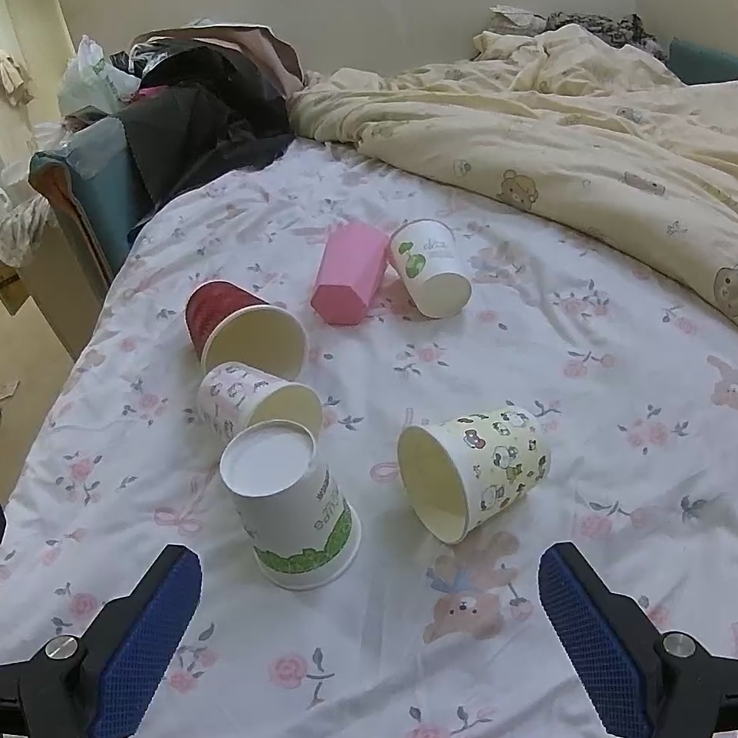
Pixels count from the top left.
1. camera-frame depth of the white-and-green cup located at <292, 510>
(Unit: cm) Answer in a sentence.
Seen from the camera, the white-and-green cup located at <292, 510> lies at a depth of 23.2 centimeters.
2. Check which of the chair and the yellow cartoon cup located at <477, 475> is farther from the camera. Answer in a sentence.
Of the pair the chair and the yellow cartoon cup located at <477, 475>, the one farther out is the chair.
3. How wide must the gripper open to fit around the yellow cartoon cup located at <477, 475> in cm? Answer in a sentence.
The real-world width of the yellow cartoon cup located at <477, 475> is close to 5.9 centimeters.
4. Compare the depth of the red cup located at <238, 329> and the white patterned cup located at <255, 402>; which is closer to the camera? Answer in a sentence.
In this photo, of the red cup located at <238, 329> and the white patterned cup located at <255, 402>, the one closer to the camera is the white patterned cup.
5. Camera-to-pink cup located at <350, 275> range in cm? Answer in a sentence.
The camera is separated from the pink cup located at <350, 275> by 40.6 centimeters.
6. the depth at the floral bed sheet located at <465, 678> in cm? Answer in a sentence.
From the viewpoint of this photo, the floral bed sheet is 21.0 centimeters away.
